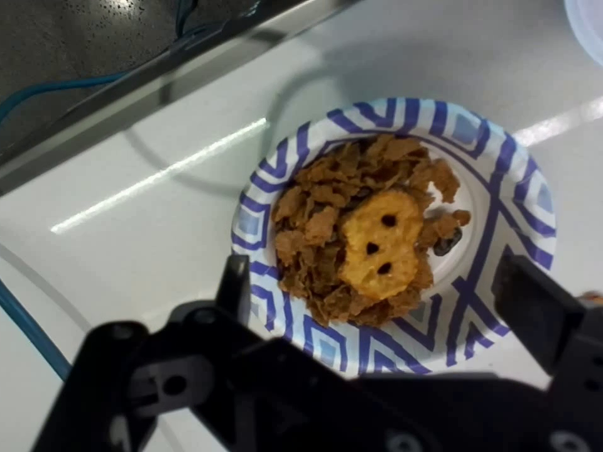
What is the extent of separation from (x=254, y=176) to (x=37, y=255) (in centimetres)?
16.5

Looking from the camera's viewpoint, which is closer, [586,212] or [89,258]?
[586,212]

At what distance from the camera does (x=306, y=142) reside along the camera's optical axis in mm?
196

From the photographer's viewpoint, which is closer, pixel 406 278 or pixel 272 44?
pixel 272 44

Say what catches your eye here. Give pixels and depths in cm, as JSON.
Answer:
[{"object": "golden-brown cookie", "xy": [382, 245], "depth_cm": 23.9}, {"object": "blue-patterned paper bowl", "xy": [313, 144], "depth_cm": 19.7}]

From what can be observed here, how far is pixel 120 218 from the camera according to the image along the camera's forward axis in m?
0.263

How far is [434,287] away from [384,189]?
0.071 meters

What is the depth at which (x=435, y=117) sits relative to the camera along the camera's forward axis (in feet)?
0.617

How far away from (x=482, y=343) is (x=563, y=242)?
0.070 meters

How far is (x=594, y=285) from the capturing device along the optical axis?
261mm

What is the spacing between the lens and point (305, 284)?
25.3 centimetres

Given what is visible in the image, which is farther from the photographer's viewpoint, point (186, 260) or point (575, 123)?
point (186, 260)

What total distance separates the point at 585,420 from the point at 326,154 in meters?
0.161

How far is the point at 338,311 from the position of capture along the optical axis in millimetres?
255

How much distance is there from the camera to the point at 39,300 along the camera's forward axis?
0.294 m

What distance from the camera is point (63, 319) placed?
0.987 feet

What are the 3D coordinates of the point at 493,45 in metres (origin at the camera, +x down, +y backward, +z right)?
(-0.080, -0.208, 0.085)

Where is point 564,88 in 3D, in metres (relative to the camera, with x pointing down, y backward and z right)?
(-0.062, -0.214, 0.119)
